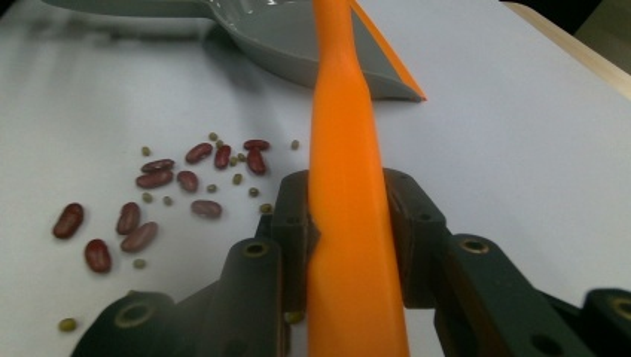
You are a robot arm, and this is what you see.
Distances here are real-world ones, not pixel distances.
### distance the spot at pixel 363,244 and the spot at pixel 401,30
approx 29.6cm

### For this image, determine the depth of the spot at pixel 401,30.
Close to 31.3cm.

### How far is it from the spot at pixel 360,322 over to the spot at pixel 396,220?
Roughly 2.6cm in a straight line.

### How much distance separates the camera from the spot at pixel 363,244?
Around 7.5cm.

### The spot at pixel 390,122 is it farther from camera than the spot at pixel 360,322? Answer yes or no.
yes

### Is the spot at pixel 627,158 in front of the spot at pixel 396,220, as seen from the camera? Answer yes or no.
no

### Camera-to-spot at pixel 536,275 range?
15.4cm.

